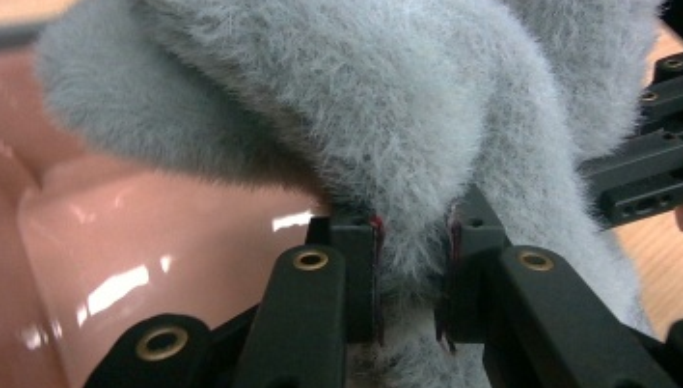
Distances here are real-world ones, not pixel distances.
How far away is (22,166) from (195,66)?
0.613 feet

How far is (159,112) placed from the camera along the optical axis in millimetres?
88

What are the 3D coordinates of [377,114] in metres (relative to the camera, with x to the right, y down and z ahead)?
(0.007, -0.015, 0.080)

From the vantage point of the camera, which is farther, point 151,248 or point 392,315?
point 151,248

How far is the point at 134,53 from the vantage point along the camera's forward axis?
0.285 feet

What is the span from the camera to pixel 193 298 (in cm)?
21.8

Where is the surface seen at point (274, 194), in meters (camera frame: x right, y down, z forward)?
(-0.040, 0.000, 0.254)

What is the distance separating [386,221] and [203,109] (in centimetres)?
4.5

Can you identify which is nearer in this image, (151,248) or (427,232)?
(427,232)

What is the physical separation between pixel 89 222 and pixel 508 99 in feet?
0.713

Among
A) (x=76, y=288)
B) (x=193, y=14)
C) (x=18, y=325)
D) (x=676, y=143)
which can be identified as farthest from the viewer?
(x=76, y=288)

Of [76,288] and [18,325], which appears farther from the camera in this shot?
[76,288]

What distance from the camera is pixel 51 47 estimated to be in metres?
0.089

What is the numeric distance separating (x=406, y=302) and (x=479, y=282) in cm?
1.7

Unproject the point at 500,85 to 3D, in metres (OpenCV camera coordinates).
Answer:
(0.034, -0.023, 0.087)

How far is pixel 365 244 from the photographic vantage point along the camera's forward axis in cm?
7.9

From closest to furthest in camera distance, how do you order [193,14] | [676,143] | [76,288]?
[193,14]
[676,143]
[76,288]

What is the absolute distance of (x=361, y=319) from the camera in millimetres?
81

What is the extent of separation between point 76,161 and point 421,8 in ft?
0.723

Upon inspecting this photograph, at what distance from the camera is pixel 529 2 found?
0.116 metres

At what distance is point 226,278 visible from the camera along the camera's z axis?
0.741 ft

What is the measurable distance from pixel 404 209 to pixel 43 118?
200mm

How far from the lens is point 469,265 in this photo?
3.07 inches
